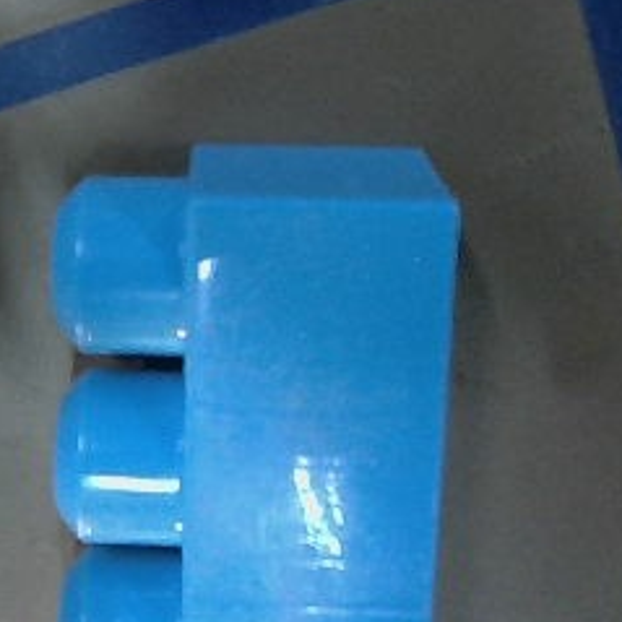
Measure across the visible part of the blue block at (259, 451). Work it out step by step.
Actual size ≈ 5.8 cm
Endpoints: (58, 451), (441, 451)
Apparent size = 441 − 58 = 383 px
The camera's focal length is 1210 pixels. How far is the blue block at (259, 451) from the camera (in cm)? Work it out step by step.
Depth = focal length × actual size ÷ apparent size = 1210 × 5.8 ÷ 383 = 18.3 cm
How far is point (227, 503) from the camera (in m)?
0.179
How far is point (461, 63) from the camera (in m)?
0.191
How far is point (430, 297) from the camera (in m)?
0.170
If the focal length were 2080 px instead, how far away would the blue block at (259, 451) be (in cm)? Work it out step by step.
Depth = focal length × actual size ÷ apparent size = 2080 × 5.8 ÷ 383 = 31.5 cm
